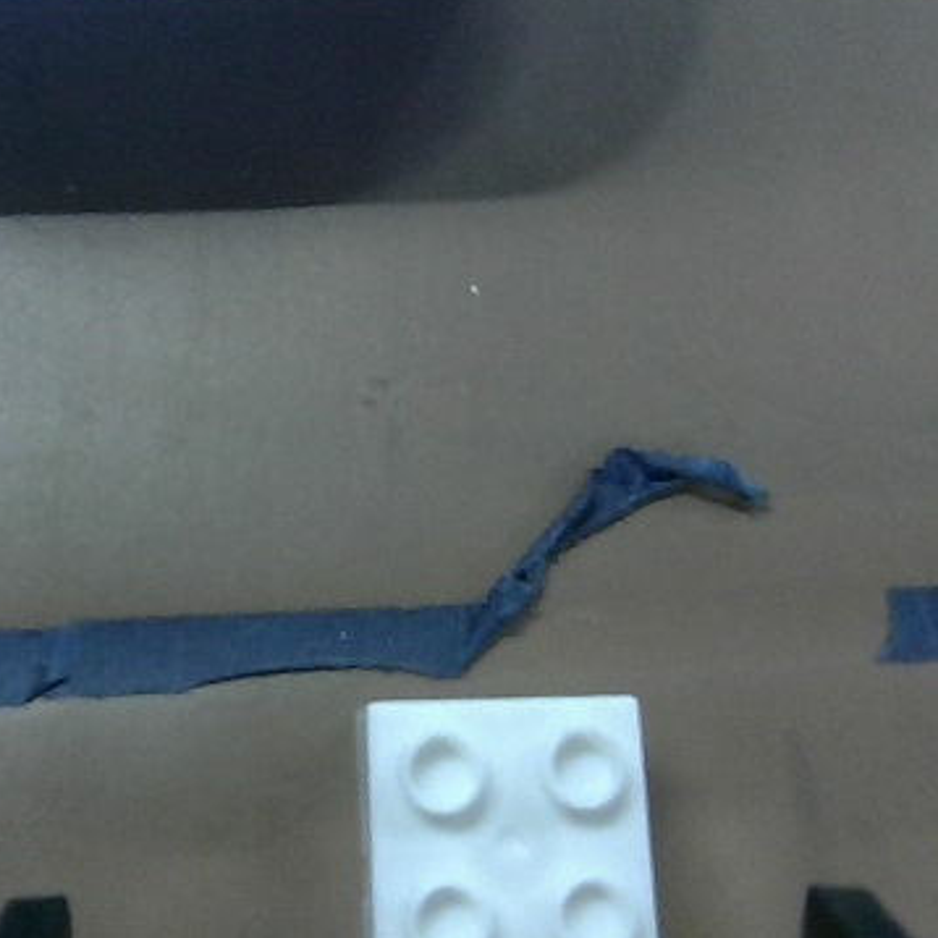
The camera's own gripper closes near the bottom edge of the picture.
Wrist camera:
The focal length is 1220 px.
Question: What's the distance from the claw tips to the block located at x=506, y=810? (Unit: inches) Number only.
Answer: 1.1

